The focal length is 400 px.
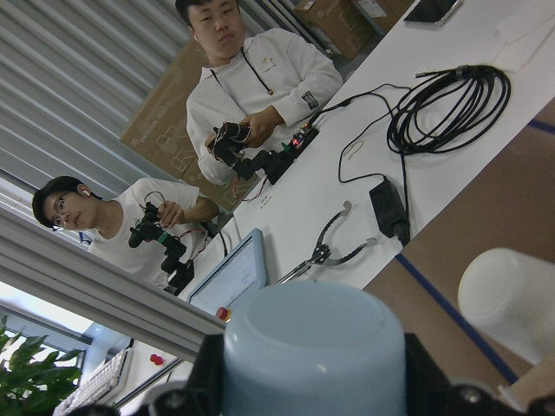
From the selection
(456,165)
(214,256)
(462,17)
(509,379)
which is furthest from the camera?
(214,256)

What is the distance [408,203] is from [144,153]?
7.993 feet

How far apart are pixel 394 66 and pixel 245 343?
1010 mm

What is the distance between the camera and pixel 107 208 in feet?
4.771

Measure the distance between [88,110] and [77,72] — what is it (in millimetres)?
277

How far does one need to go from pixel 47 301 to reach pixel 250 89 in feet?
3.599

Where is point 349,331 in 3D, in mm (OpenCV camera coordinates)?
(20, 36, 118)

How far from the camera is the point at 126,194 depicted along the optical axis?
152.2 centimetres

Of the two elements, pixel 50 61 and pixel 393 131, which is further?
pixel 50 61

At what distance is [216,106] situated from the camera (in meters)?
1.430

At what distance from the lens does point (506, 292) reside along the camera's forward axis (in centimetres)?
26.7

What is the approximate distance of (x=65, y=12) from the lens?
2764 millimetres

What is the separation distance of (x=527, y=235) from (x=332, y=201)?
1.554ft

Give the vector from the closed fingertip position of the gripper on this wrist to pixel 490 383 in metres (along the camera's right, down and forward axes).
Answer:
(0.195, 0.114, 0.233)

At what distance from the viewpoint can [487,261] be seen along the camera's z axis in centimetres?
29.0

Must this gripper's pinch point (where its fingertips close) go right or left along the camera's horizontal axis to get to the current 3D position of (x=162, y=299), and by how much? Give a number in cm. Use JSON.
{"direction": "left", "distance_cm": 15.1}

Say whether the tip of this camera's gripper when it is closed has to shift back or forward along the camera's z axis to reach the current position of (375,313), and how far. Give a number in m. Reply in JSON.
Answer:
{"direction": "back", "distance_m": 0.032}

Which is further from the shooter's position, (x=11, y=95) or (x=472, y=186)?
(x=11, y=95)

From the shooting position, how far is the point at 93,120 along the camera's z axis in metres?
3.076

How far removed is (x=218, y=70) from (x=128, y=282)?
110.5 cm

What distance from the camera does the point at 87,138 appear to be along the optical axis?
3127 mm

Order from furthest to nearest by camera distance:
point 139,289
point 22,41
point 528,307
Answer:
point 22,41
point 139,289
point 528,307

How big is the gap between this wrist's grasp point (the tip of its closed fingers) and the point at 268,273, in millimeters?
747

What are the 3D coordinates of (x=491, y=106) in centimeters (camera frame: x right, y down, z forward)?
(36.3, -17.5, 69.0)

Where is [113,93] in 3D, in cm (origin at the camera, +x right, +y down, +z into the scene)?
(-125.3, -86.7, 304.0)

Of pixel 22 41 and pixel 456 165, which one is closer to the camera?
pixel 456 165

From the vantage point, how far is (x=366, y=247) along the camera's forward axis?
2.406 ft
